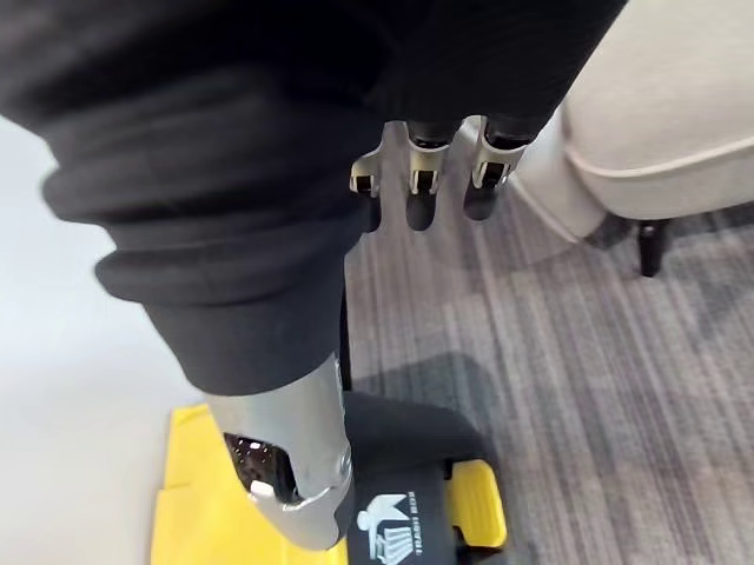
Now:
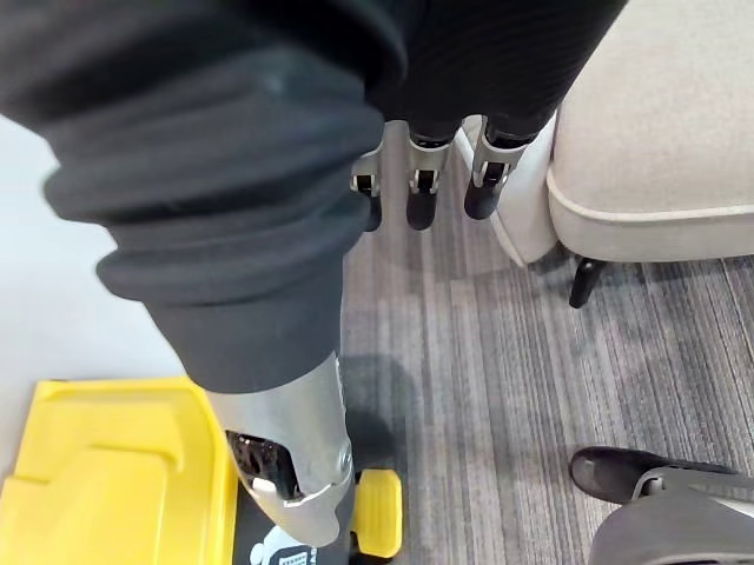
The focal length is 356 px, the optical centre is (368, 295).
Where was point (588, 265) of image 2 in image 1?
[649, 229]
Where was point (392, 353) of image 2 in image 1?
[465, 352]
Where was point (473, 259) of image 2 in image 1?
[530, 248]
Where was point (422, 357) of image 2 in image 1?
[495, 352]
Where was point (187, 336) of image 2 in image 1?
on the gripper
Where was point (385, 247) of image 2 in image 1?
[442, 253]
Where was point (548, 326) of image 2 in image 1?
[623, 301]
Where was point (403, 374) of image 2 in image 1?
[479, 372]
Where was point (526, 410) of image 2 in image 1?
[615, 390]
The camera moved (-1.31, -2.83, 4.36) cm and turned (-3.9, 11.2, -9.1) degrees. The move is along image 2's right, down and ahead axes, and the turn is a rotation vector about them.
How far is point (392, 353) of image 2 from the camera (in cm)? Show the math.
Same point in image 1: (465, 352)
Lens distortion: small
Corrected for the turn = (465, 352) rotated by (3.9, -11.2, 9.1) degrees = (385, 335)
Shift in y = 335 - 353 = -18 px
Pixels from centre = 335 - 295 = 40 px
Depth = (focal length * move down - pixels from centre * move ahead) / shift = (356 * (-2.83) - 40 * 4.36) / (-18) = (-1007.48 - 174.4) / (-18) = -1181.88 / (-18) = 65.7 cm
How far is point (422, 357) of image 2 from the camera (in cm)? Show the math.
Same point in image 1: (495, 352)
Lens distortion: small
Corrected for the turn = (495, 352) rotated by (3.9, -11.2, 9.1) degrees = (412, 338)
Shift in y = 338 - 357 = -19 px
Pixels from centre = 338 - 295 = 43 px
Depth = (focal length * move down - pixels from centre * move ahead) / shift = (356 * (-2.83) - 43 * 4.36) / (-19) = (-1007.48 - 187.48) / (-19) = -1194.96 / (-19) = 62.9 cm
